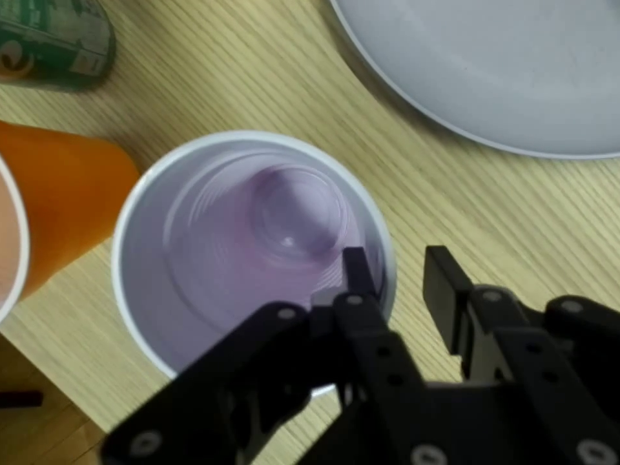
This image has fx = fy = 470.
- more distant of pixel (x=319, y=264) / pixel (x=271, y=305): pixel (x=319, y=264)
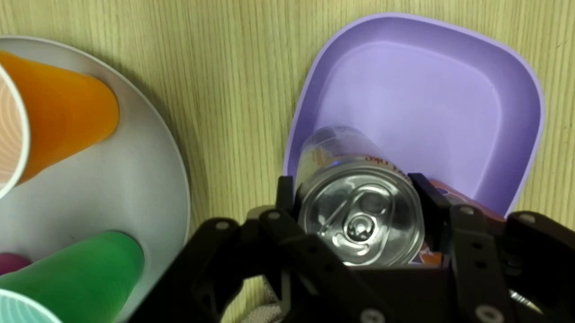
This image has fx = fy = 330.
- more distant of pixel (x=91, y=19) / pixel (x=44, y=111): pixel (x=91, y=19)
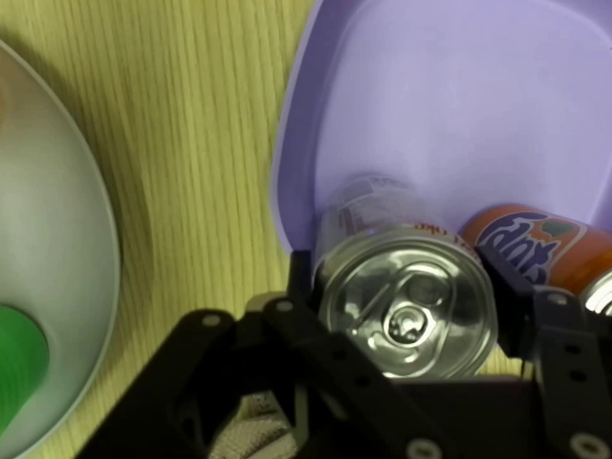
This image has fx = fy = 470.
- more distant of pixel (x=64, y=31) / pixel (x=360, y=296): pixel (x=64, y=31)
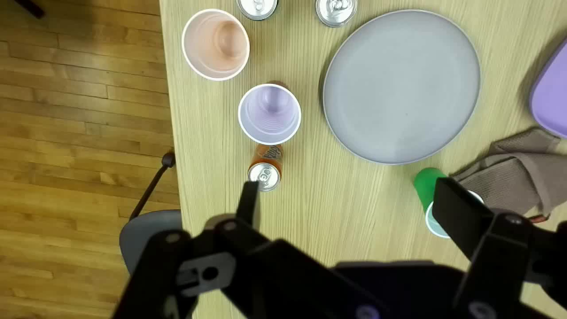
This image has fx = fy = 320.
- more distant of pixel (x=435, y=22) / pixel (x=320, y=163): pixel (x=320, y=163)
